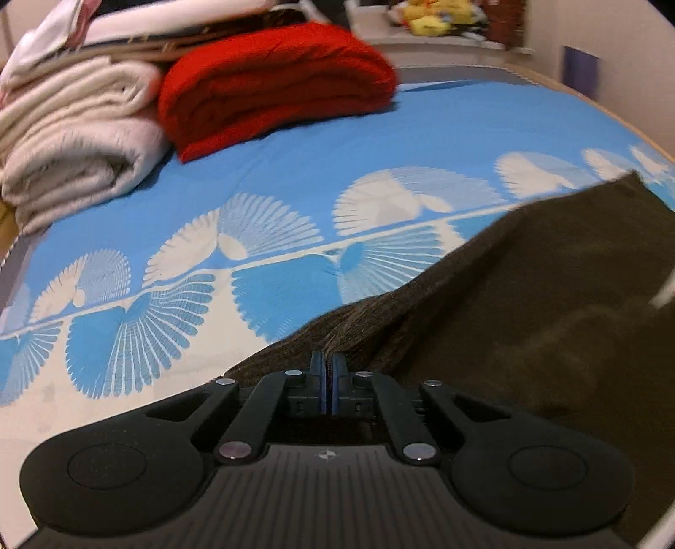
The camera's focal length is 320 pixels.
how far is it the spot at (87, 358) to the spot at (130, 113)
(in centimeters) About 56.0 cm apart.
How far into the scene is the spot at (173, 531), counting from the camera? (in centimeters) I'd say 3.4 cm.
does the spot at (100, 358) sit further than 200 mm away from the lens yes
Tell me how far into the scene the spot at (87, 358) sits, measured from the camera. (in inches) Somewhere near 12.8 in.
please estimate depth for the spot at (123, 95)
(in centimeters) The depth is 51.3 cm.
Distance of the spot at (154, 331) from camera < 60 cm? yes
